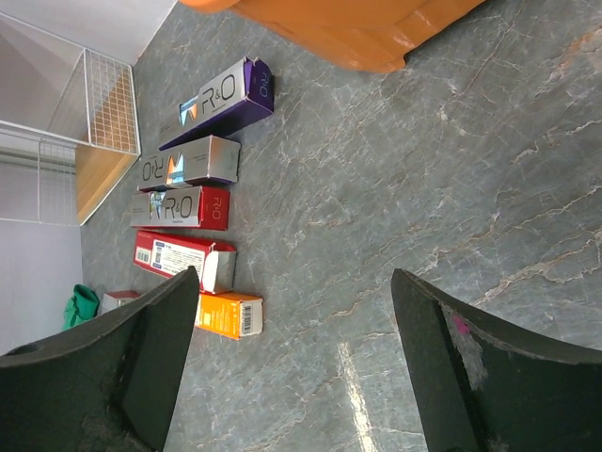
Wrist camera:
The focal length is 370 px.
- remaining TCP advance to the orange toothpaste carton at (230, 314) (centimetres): 9.3
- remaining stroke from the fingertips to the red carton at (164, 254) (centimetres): 19.3
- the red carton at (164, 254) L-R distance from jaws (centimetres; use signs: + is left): 16.7
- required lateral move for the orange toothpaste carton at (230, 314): left
